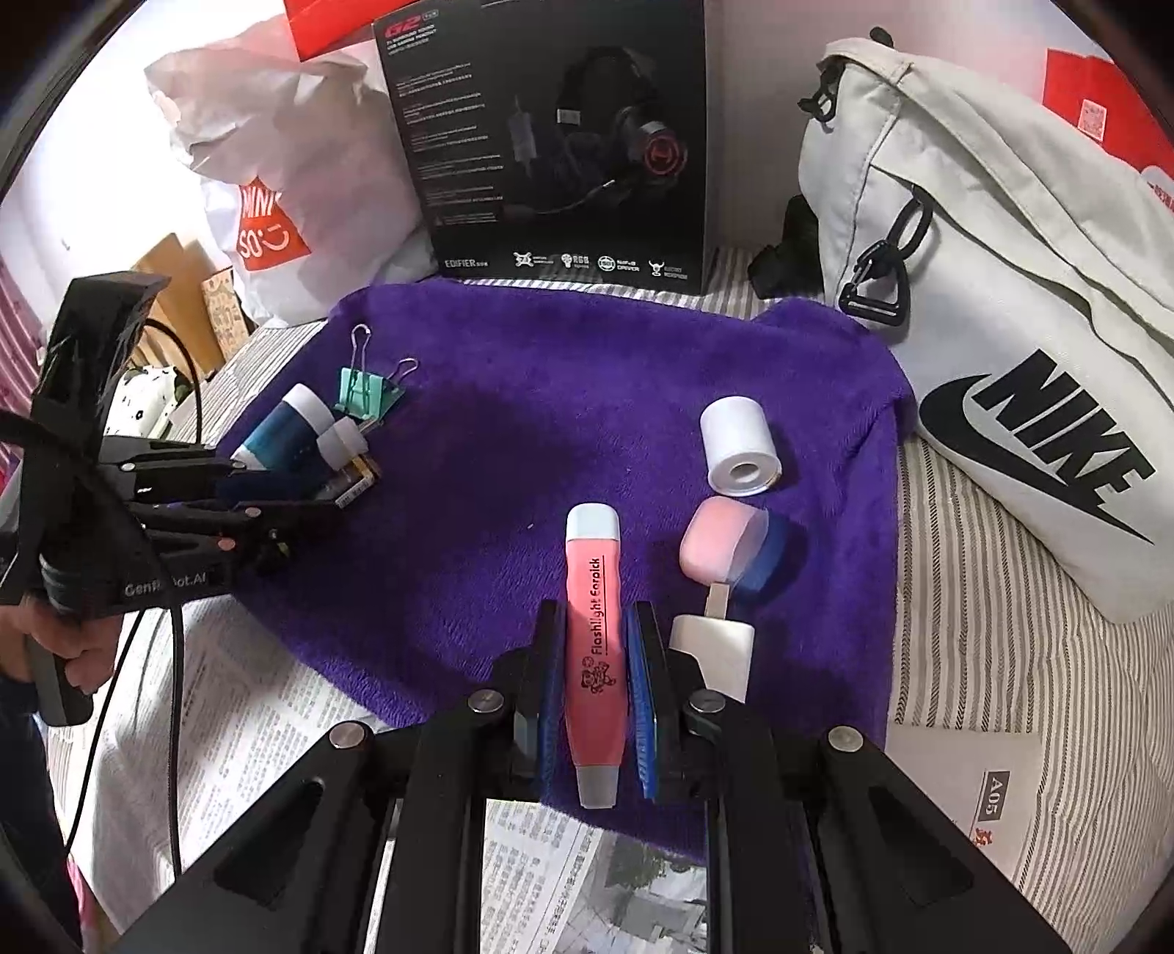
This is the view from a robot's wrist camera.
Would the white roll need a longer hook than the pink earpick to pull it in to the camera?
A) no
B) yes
B

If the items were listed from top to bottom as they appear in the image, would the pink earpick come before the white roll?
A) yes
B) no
B

